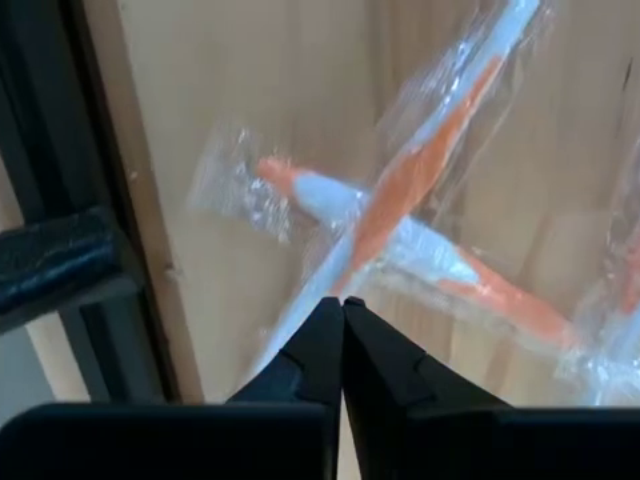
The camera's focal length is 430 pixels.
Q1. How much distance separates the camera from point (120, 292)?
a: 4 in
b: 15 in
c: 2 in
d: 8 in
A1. a: 4 in

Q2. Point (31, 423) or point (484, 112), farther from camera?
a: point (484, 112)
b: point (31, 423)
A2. a: point (484, 112)

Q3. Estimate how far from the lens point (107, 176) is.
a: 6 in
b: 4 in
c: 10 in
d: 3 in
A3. b: 4 in

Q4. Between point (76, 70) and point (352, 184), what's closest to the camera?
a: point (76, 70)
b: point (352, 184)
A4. a: point (76, 70)

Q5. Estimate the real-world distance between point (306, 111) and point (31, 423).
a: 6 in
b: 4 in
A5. b: 4 in

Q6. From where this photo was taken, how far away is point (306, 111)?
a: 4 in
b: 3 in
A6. a: 4 in

